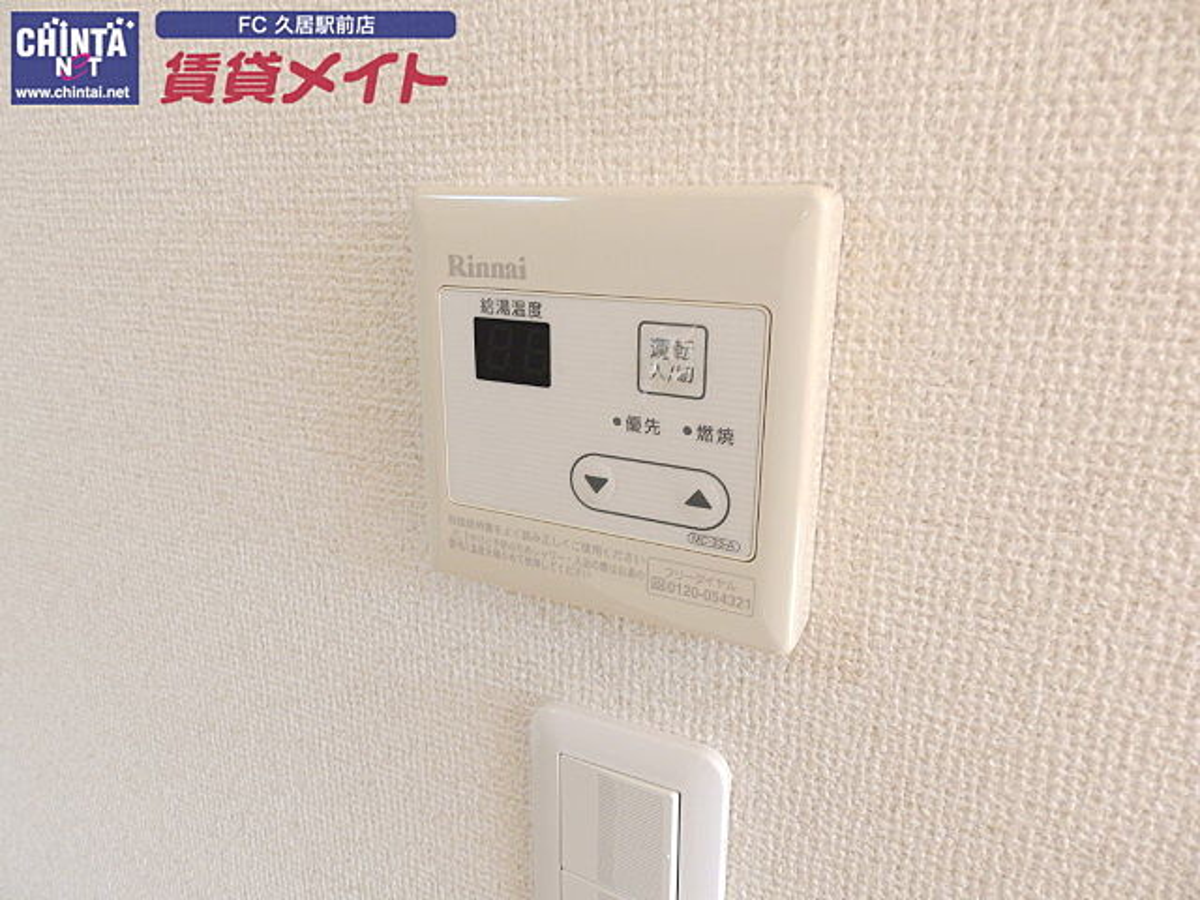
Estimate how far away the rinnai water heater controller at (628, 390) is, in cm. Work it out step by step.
Endpoints: (688, 187), (688, 633)
Real size ≈ 12.3 cm
Apparent size = 633 - 187 = 446 px
Focal length ≈ 760 px
Distance = focal length × real size / apparent size = 760 × 12.3 / 446 = 21.0 cm
